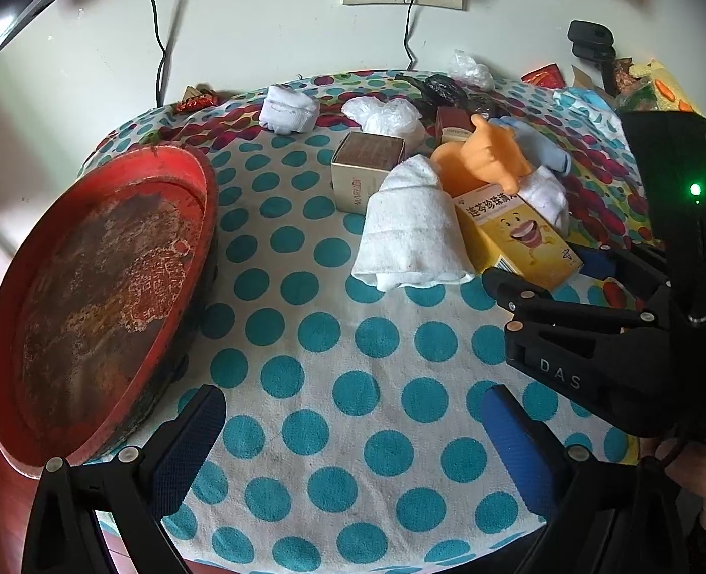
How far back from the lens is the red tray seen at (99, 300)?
20.3 centimeters
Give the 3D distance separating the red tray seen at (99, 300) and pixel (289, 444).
20.8 centimeters
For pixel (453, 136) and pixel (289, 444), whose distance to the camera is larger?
pixel (453, 136)
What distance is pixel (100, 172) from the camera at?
27.7 centimeters
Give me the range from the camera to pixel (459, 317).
17.8 centimeters
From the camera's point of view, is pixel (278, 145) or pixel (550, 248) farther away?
pixel (278, 145)
